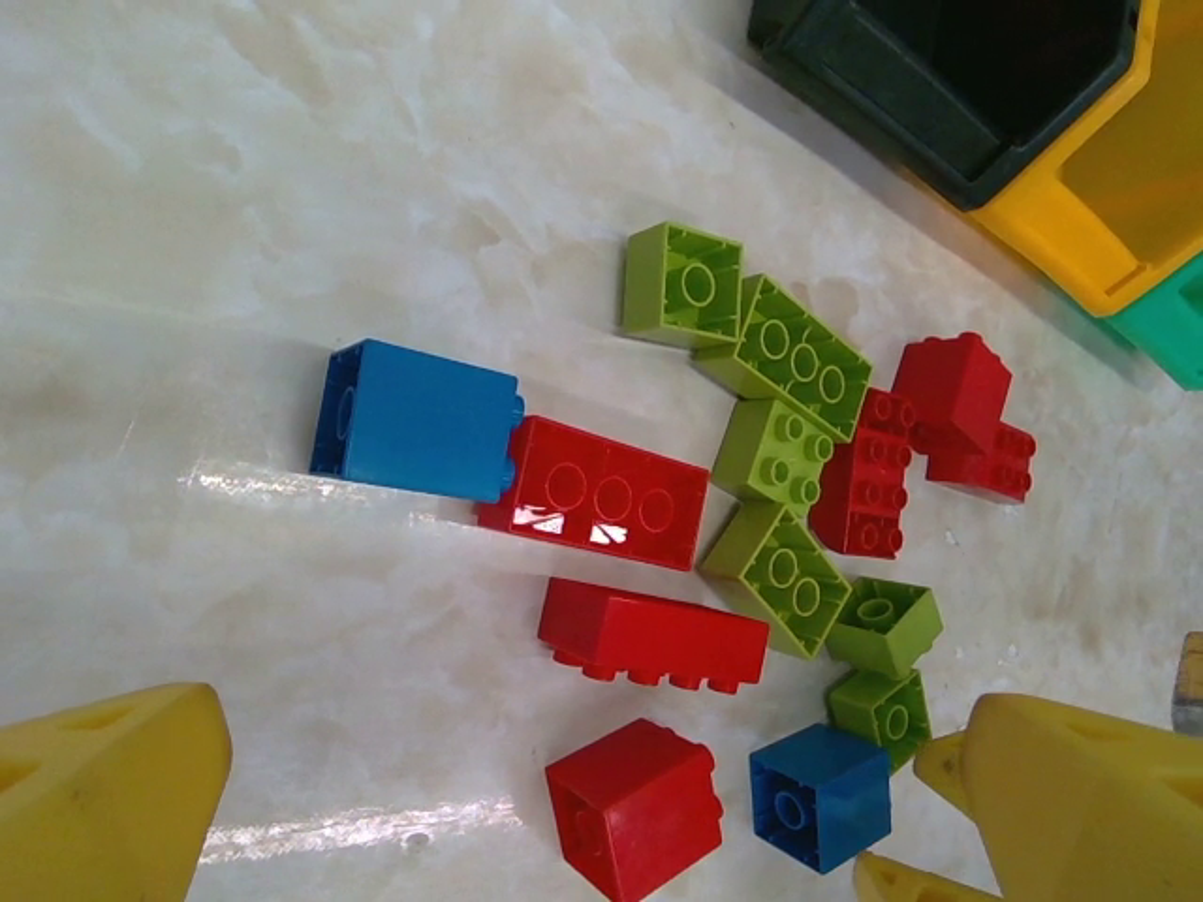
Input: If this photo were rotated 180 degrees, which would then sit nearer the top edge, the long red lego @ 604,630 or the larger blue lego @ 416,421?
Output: the long red lego
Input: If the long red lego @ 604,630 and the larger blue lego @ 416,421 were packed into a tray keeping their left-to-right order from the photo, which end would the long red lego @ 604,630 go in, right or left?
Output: right
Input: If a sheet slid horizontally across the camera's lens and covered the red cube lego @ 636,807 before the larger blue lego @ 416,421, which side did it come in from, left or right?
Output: right
